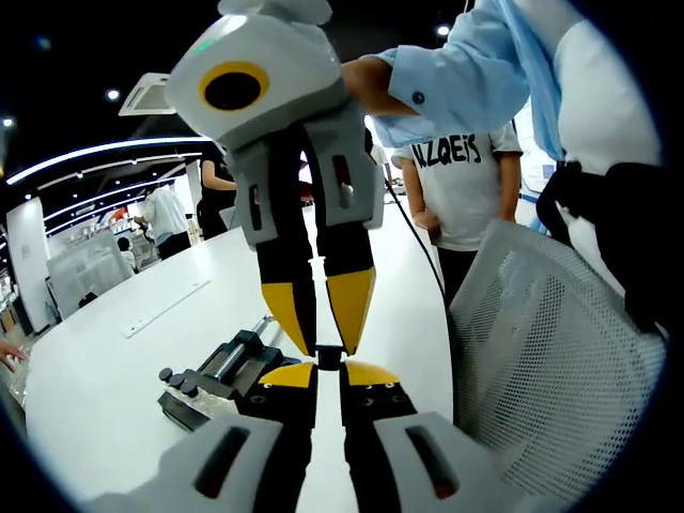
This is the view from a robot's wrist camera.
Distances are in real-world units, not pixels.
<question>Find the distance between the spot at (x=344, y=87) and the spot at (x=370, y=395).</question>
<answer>5 inches</answer>
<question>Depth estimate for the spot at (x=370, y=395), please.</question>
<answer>3 inches</answer>
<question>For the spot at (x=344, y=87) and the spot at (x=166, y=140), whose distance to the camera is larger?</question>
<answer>the spot at (x=166, y=140)</answer>
